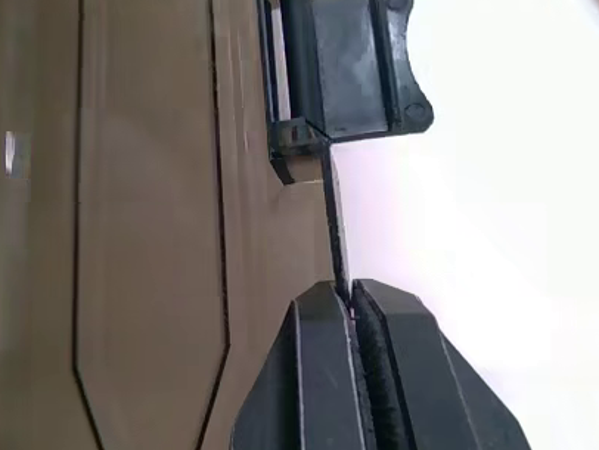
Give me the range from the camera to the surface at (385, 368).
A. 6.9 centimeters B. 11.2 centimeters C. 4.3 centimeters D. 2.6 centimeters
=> A. 6.9 centimeters
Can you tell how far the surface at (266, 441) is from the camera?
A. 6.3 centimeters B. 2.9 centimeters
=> A. 6.3 centimeters
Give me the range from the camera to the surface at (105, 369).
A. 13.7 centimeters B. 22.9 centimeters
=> A. 13.7 centimeters
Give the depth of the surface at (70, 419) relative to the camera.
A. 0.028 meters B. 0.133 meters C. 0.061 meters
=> B. 0.133 meters
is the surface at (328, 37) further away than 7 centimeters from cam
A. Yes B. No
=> A. Yes
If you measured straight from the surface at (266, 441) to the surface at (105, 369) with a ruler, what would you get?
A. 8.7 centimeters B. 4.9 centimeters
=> A. 8.7 centimeters
